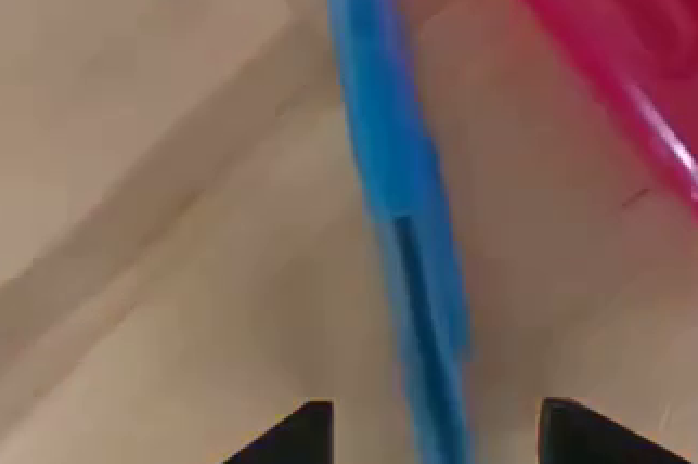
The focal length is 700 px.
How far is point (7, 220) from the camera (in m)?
0.109
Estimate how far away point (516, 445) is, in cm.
11.4
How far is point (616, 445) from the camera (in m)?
0.084
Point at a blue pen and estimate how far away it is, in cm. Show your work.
Position in the image: (408, 282)
Endpoints: (390, 305), (463, 290)
Size in the image = √((463 - 390)² + (305 - 290)²) = 75 px
Real size ≈ 1.1 cm
Depth = focal length × real size / size in the image = 700 × 1.1 / 75 = 10.3 cm
